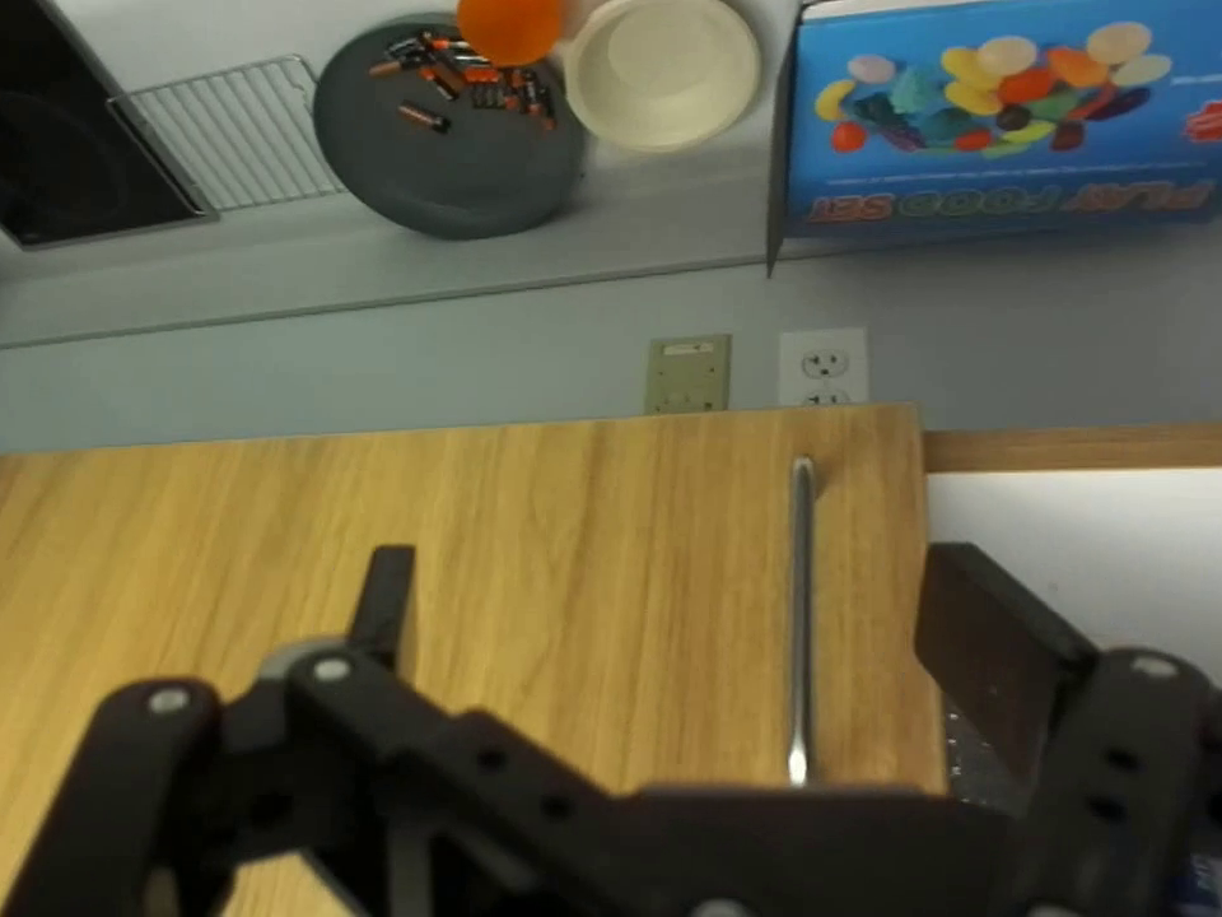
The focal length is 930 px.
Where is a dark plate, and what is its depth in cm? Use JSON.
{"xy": [474, 182], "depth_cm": 91.9}
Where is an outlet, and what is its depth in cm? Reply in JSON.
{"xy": [819, 354], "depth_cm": 75.5}
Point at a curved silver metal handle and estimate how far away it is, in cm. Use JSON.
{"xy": [802, 485], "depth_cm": 29.5}
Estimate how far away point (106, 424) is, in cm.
106.7
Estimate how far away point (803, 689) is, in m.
0.268
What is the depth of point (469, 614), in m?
0.348
